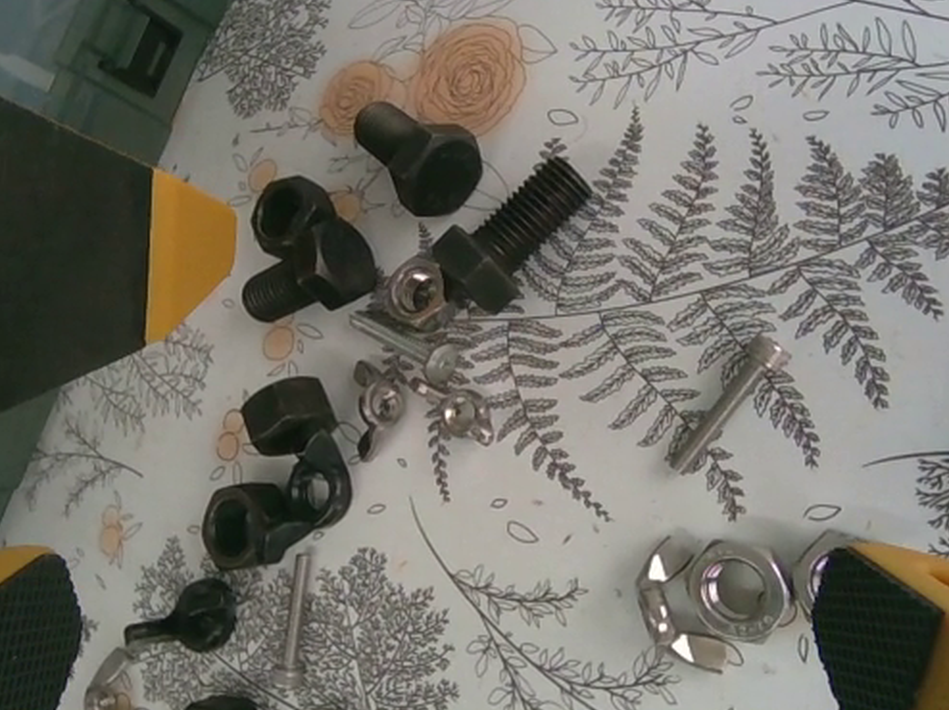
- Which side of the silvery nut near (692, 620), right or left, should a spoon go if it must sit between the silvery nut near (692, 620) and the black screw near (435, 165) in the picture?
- left
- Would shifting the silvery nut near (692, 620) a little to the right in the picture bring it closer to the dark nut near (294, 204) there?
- no
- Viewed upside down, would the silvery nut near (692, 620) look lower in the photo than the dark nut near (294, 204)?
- no
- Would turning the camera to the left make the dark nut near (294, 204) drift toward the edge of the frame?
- no
